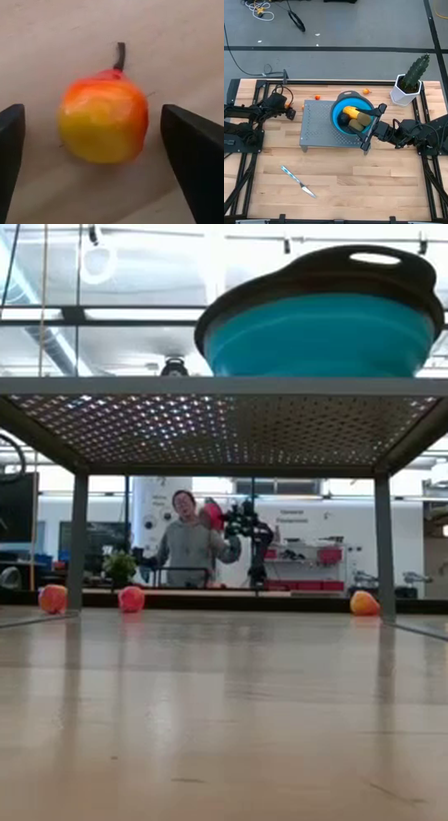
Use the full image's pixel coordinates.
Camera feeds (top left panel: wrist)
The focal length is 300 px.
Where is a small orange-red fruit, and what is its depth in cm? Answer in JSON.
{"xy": [103, 119], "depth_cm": 8.8}
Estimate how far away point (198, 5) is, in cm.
13.1
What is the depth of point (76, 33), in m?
0.13
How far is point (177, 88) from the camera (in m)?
0.12
